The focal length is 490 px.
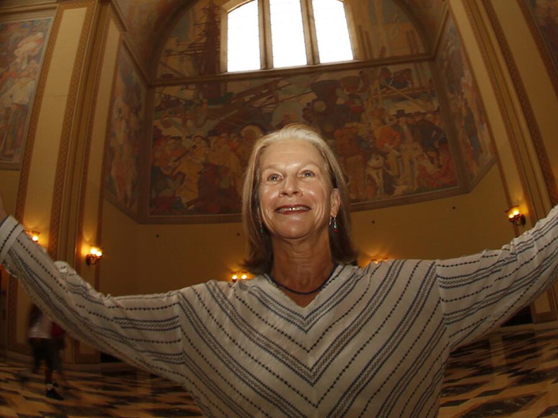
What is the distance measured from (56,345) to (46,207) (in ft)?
18.9

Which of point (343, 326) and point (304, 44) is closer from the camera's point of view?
point (343, 326)

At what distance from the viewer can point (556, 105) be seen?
1048 centimetres

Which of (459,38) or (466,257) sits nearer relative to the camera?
(466,257)

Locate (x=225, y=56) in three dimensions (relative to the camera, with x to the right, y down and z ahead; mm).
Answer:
(-1833, -5307, 17030)

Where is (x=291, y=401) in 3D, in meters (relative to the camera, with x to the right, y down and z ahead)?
(0.03, 0.40, 1.02)

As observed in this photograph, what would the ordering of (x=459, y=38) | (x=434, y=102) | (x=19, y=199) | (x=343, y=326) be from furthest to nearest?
(x=434, y=102) → (x=459, y=38) → (x=19, y=199) → (x=343, y=326)

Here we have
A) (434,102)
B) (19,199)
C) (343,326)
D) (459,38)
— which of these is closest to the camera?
(343,326)

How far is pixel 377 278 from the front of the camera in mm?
1152

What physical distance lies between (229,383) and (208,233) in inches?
556

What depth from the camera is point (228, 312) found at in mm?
1140

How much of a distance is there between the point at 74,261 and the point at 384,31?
39.8 feet

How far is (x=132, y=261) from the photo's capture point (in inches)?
553

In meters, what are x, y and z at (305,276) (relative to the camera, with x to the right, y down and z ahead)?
(0.07, 0.17, 1.27)

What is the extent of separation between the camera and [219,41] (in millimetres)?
17053

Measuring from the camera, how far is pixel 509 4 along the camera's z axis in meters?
11.0

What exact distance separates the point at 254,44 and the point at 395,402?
1747 cm

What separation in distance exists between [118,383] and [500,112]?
9.54 m

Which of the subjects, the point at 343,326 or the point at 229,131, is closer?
the point at 343,326

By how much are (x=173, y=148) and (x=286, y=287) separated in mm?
15001

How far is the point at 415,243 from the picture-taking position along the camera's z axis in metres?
14.2

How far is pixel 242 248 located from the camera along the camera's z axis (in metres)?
14.8

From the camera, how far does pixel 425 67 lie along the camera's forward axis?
15.6 meters
